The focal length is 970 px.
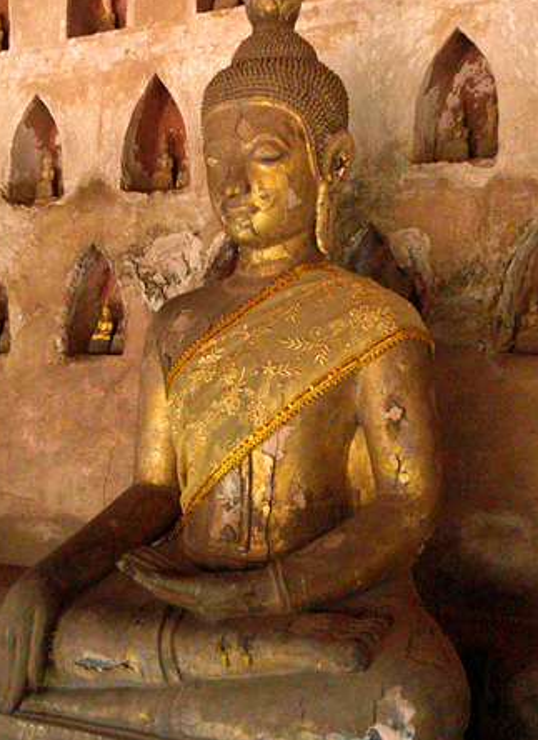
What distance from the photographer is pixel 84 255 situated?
12.0 ft

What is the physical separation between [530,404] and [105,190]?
1740 mm

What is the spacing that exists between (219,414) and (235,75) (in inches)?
35.1

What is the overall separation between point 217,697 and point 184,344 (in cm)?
98

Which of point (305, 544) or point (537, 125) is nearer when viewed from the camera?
point (305, 544)

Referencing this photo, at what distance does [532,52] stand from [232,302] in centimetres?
122

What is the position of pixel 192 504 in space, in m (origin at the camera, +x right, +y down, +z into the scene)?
(-0.20, 0.34, 2.48)

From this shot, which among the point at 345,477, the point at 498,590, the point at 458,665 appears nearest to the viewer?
the point at 458,665

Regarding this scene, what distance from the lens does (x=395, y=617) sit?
2.09 metres

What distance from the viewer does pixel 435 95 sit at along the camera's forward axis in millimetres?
3212

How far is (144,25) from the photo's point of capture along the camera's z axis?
3562mm

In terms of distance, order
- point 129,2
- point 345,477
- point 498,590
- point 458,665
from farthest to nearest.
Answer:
point 129,2, point 498,590, point 345,477, point 458,665

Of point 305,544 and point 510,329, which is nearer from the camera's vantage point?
point 305,544

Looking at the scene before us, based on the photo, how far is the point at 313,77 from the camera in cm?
255

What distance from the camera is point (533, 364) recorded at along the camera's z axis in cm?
292

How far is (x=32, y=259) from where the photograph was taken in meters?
3.74

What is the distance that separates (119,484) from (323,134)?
1543 millimetres

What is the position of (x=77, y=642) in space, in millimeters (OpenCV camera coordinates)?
(-427, 607, 2142)

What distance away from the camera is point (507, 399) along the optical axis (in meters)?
2.95

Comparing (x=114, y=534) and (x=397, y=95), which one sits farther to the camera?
(x=397, y=95)

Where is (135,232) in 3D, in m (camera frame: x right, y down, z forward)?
(-0.49, -0.50, 3.55)

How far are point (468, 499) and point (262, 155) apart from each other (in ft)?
4.08

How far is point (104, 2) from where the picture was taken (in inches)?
148
